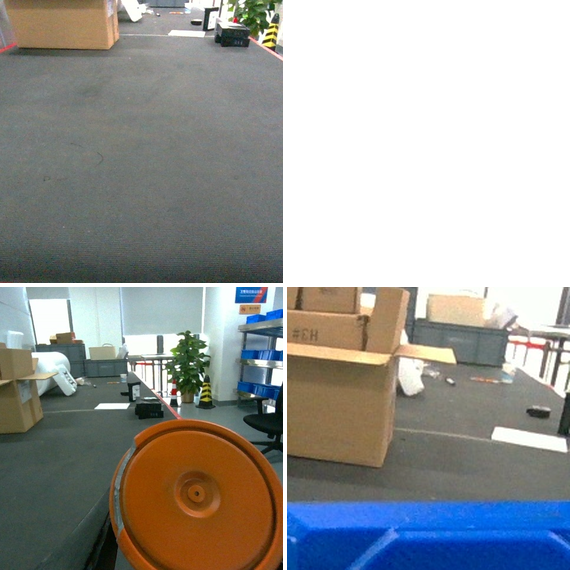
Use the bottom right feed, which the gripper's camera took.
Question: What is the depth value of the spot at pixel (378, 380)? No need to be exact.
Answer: Roughly 111 cm

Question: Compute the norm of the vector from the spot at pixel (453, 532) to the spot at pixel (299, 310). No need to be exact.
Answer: Roughly 116 cm

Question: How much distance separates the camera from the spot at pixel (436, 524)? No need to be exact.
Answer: Roughly 7 cm

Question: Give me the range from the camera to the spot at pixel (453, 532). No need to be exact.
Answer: Roughly 6 cm

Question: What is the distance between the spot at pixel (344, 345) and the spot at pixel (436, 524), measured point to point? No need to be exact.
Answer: Roughly 109 cm

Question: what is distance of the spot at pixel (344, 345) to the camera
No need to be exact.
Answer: Roughly 112 cm

